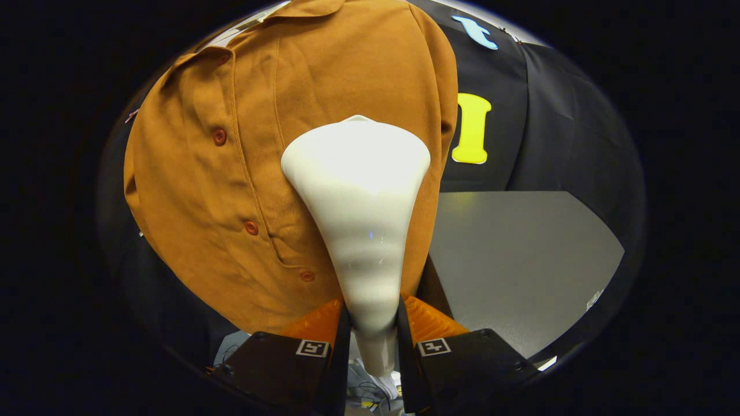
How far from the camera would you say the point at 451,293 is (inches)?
The point at 451,293 sits about 5.7 in away.
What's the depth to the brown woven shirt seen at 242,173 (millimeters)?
123 mm or so.
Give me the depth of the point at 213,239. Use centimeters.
That's 14.9 cm.
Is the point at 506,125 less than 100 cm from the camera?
yep
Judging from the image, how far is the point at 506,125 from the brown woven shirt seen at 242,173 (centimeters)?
Looks like 89.1 cm.
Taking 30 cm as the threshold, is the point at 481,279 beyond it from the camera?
nope
